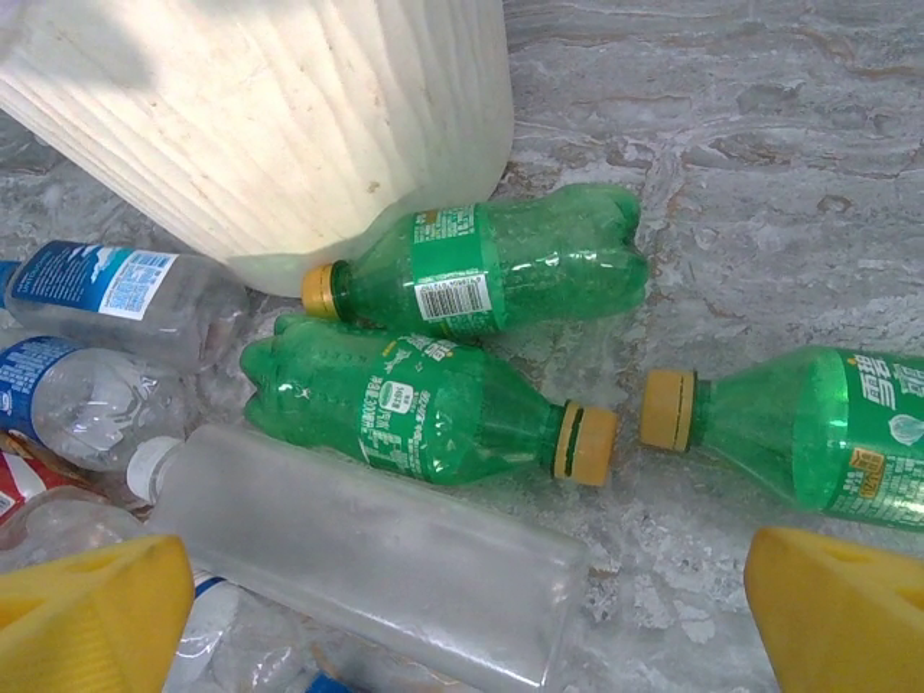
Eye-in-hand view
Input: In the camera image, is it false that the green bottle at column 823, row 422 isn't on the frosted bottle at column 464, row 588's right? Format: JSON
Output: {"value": "yes"}
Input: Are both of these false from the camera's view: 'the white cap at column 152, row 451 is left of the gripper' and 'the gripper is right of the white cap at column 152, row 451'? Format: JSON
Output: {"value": "no"}
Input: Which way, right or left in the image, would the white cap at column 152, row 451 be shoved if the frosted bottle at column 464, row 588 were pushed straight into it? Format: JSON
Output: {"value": "left"}
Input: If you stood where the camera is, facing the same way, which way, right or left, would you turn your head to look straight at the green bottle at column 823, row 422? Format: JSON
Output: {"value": "right"}
